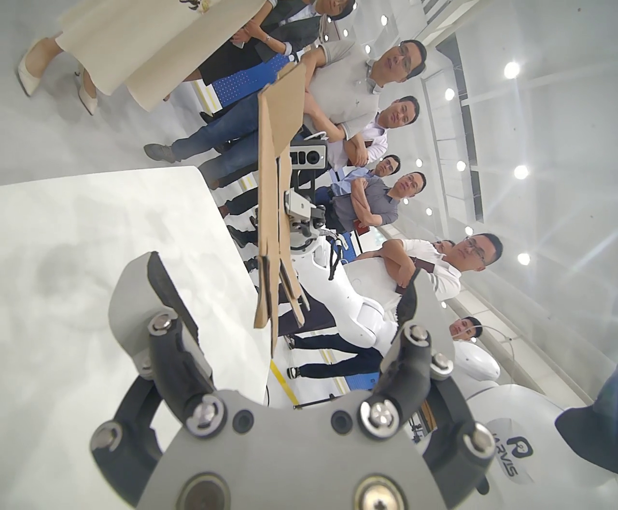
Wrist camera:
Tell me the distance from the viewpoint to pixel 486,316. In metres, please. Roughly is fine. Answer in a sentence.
It's roughly 4.1 m from the lens.
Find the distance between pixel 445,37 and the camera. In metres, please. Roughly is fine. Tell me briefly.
Depth: 3.0 m.
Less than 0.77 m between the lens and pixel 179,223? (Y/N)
Y
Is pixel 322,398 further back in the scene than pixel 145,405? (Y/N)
Y
